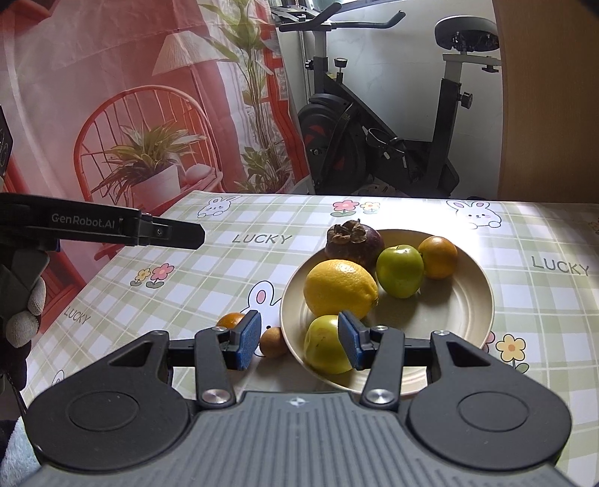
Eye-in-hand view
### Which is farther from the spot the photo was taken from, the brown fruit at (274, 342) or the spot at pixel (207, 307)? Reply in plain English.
When the brown fruit at (274, 342) and the spot at pixel (207, 307) are compared by camera distance, the farther is the spot at pixel (207, 307).

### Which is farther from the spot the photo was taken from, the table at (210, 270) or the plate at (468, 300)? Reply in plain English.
When the table at (210, 270) and the plate at (468, 300) are compared by camera distance, the farther is the table.

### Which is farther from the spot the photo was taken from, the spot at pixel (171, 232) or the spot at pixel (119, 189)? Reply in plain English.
When the spot at pixel (171, 232) and the spot at pixel (119, 189) are compared by camera distance, the farther is the spot at pixel (119, 189).

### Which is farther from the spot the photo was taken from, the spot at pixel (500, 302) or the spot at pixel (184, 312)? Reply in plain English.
When the spot at pixel (500, 302) and the spot at pixel (184, 312) are compared by camera distance, the farther is the spot at pixel (184, 312).

